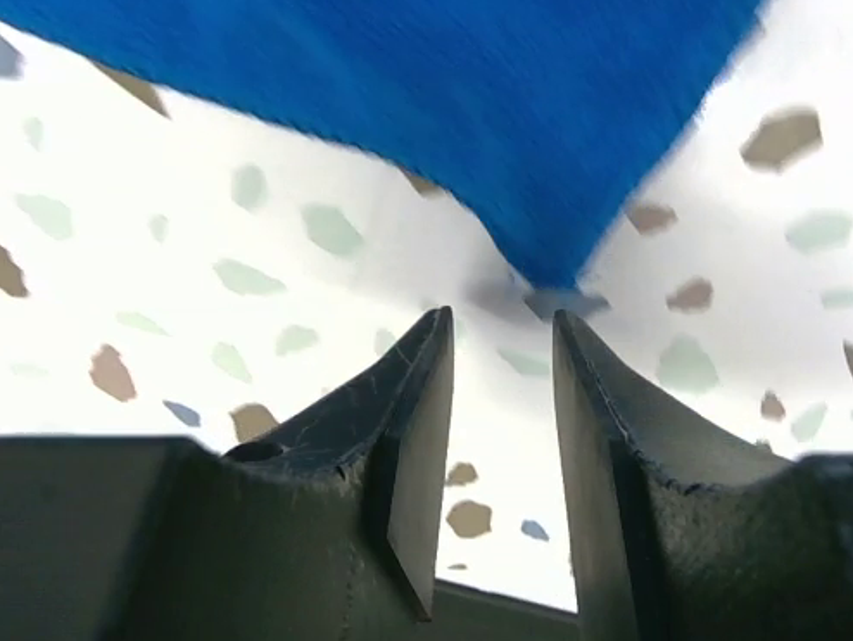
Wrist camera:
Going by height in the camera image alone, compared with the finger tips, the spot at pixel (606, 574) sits lower.
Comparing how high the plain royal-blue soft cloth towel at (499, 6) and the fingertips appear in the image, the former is higher.
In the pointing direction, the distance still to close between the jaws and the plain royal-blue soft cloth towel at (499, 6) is 3 cm.
